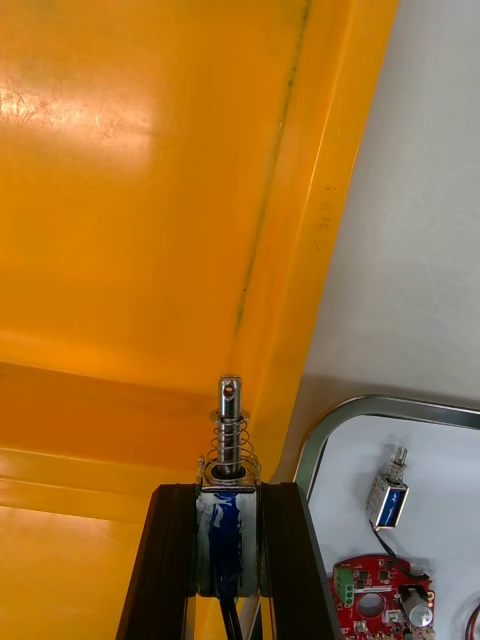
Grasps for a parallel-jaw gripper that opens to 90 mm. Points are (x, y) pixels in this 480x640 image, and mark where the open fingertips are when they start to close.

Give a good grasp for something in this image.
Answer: [[357, 486], [411, 495]]

